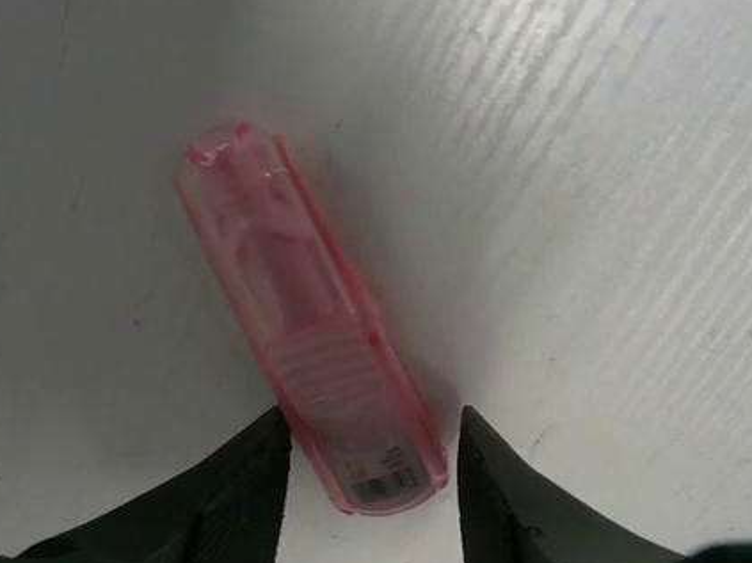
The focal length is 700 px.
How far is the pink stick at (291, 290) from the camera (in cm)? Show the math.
True span ≈ 7.9 cm
Endpoints: (208, 134), (409, 508)
Span in the image = √((409 - 208)² + (508 - 134)²) = 425 px
Depth = focal length · true span / span in the image = 700 · 7.9 / 425 = 13.0 cm
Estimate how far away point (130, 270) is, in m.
0.130
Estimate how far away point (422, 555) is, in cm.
17.3
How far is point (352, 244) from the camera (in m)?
0.131
